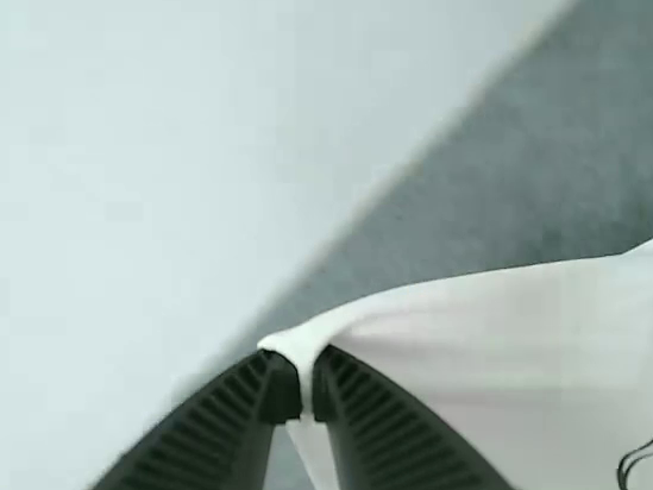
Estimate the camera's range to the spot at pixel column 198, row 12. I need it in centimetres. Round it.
Roughly 34 cm
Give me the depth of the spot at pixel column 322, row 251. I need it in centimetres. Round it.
Roughly 50 cm
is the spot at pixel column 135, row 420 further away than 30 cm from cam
Yes
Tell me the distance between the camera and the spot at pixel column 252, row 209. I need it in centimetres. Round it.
Roughly 45 cm
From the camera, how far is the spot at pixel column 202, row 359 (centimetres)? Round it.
Roughly 50 cm
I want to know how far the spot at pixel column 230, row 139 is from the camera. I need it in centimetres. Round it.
Roughly 41 cm
